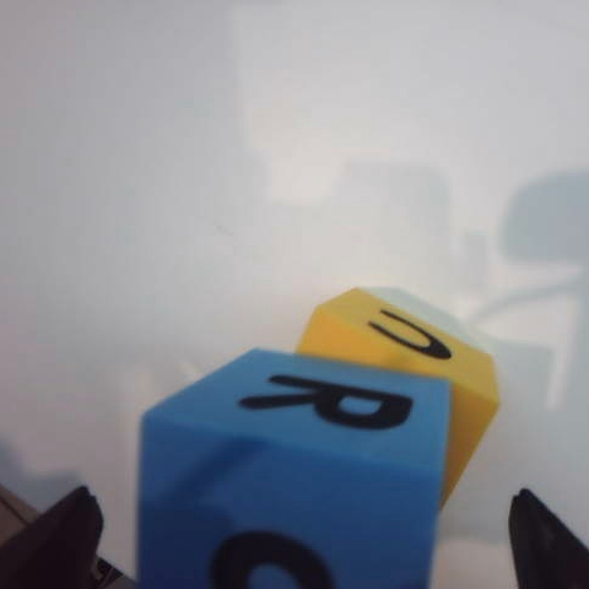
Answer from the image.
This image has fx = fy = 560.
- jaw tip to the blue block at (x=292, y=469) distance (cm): 1.3
